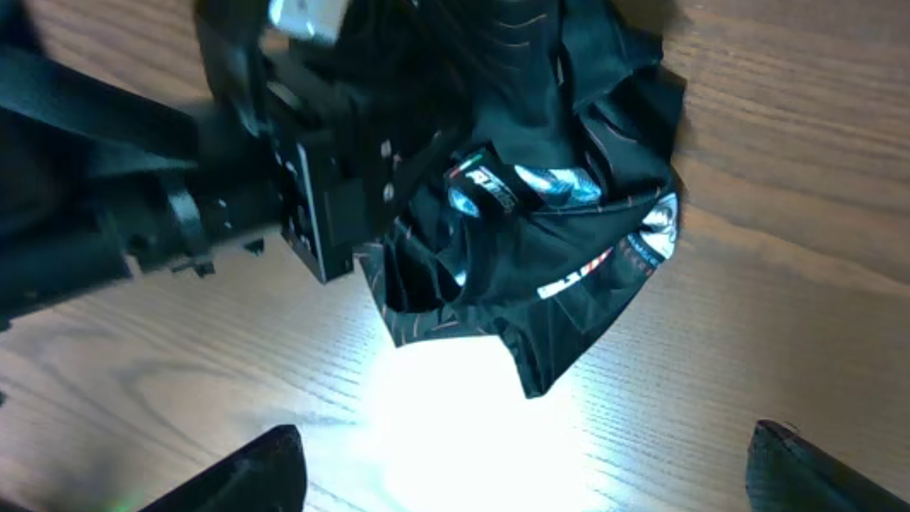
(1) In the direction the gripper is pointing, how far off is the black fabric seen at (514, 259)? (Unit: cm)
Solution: About 20.2 centimeters, forward only.
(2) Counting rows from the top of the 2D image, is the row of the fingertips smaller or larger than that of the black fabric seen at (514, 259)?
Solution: The row number is larger for the fingertips.
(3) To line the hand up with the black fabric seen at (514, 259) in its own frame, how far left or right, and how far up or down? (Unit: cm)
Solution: Shift 0.6 centimeters left and 5.1 centimeters down.
